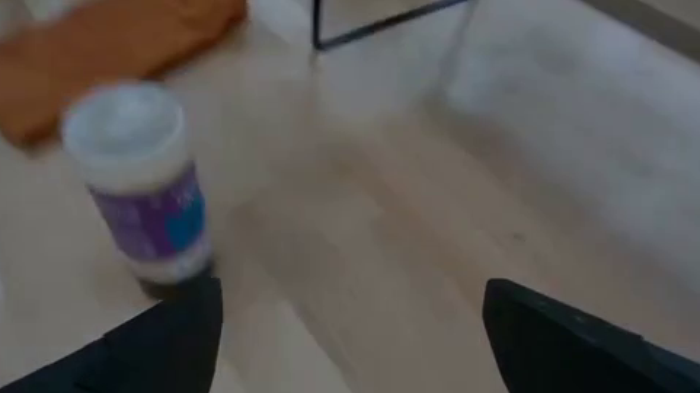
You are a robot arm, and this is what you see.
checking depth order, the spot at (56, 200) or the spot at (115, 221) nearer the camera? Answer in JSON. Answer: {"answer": "spot at (115, 221)"}
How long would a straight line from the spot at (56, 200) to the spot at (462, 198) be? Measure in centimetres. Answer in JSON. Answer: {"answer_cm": 26.4}
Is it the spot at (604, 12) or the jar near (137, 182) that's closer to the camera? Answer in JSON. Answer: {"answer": "jar near (137, 182)"}
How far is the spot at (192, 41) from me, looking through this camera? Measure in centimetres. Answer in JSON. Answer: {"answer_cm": 38.6}
